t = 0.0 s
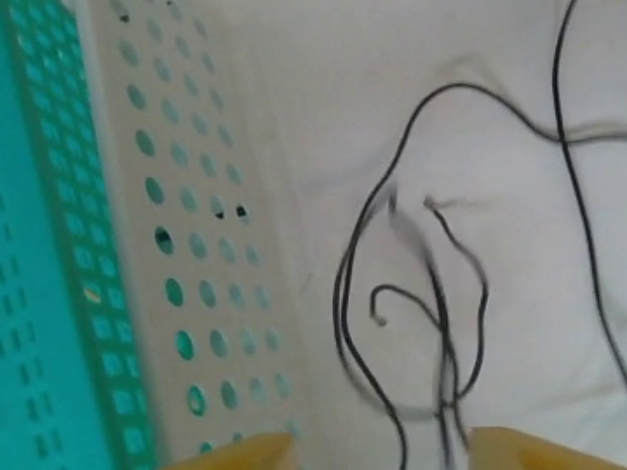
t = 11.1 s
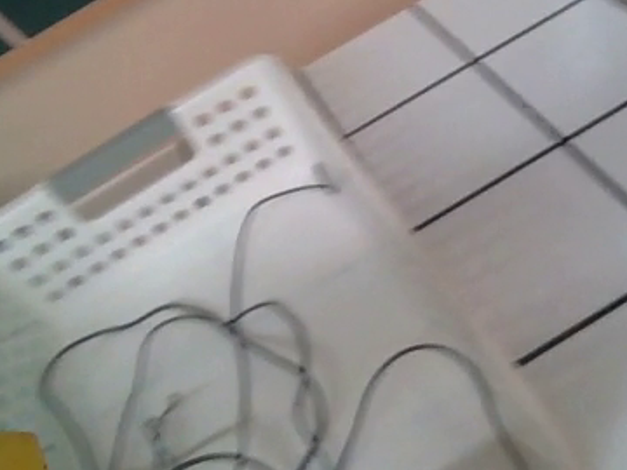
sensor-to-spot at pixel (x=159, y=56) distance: 491 mm
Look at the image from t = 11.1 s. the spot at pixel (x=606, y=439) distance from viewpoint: 265 mm
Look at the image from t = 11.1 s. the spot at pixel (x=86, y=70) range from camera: 480 mm
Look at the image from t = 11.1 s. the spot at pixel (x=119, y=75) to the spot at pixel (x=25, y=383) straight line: 226 mm
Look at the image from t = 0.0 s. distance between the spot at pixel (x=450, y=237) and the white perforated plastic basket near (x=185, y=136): 93 mm
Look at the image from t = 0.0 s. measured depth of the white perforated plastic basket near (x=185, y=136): 218 mm
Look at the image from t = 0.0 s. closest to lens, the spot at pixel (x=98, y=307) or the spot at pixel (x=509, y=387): The spot at pixel (x=98, y=307)
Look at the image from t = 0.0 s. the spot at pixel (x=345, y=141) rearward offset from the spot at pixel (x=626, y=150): 37 mm
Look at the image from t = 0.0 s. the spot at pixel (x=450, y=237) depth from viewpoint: 231 mm
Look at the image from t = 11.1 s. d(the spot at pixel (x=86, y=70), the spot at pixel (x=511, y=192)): 301 mm
